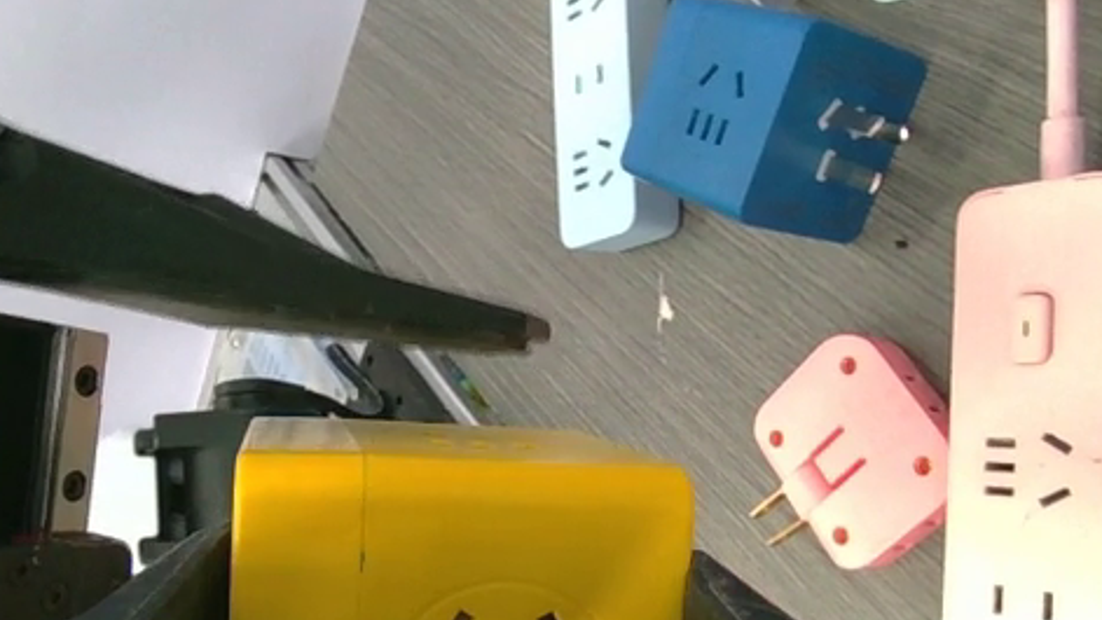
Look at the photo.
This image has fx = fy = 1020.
> In the real world, how wide is the blue cube seen at (777,104)?
57 mm
> Give the depth of the pink adapter seen at (852,419) relative to the camera.
316 mm
> How far back from the lens is the blue cube seen at (777,104)?
286 mm
> Measure the blue cube seen at (777,104) for me, longest side.
80 mm
